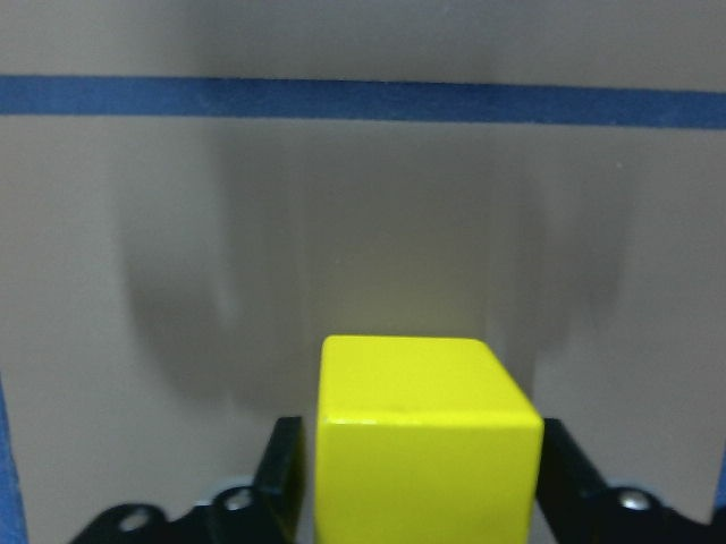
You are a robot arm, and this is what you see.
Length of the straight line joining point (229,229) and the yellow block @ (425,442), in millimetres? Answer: 84 mm.
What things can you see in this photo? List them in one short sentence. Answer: There is a yellow block, two black gripper fingers with screws, and strips of blue tape on a grey surface.
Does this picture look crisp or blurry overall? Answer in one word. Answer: Blurry
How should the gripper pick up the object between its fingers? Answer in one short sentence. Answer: Close the fingers evenly on its two opposite sides, then lift it straight up.
